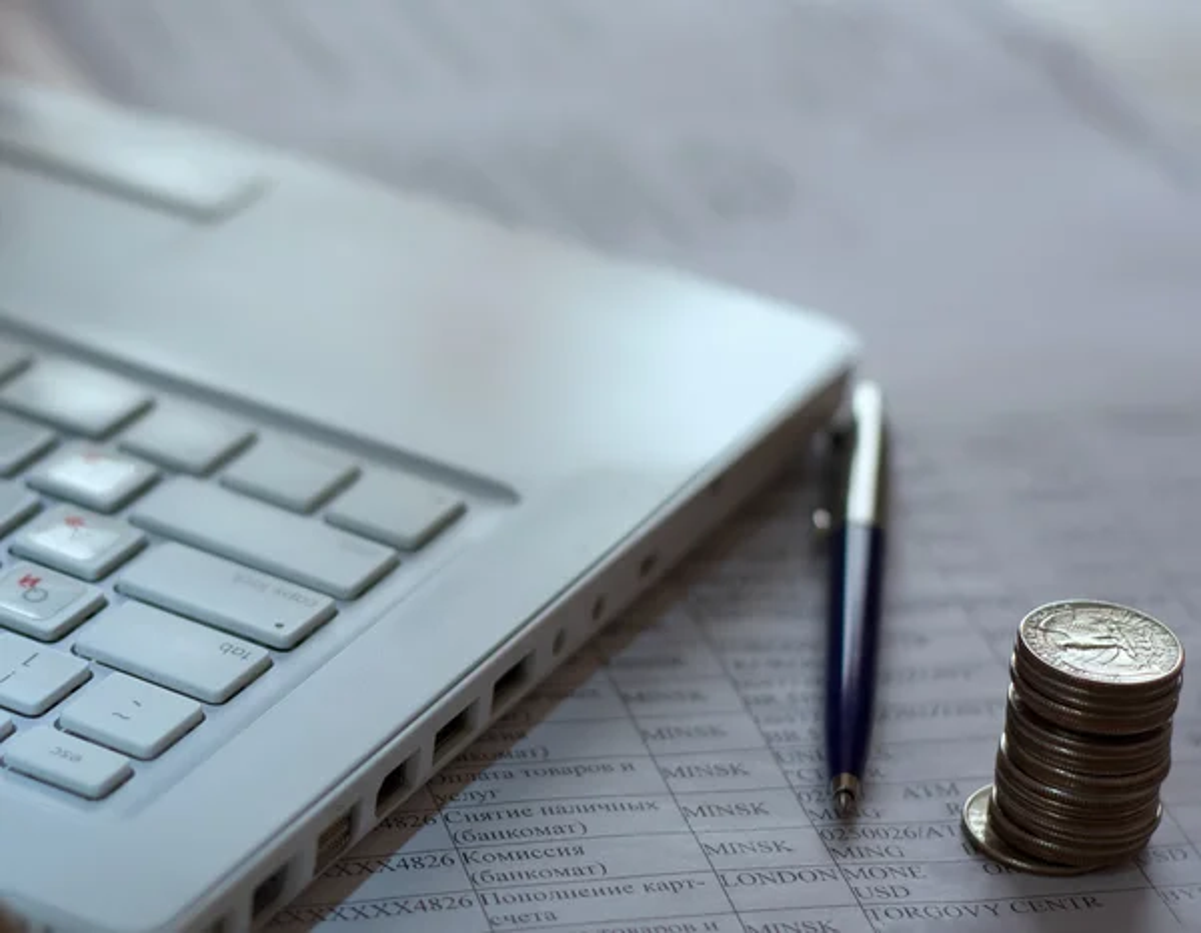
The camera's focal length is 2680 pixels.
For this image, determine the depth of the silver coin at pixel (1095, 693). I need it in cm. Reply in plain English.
Roughly 39.1 cm.
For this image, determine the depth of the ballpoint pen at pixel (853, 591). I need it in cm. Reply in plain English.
Roughly 46.9 cm.
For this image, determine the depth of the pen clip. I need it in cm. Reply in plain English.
Roughly 51.1 cm.
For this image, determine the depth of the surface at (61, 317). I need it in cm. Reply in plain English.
Roughly 49.2 cm.
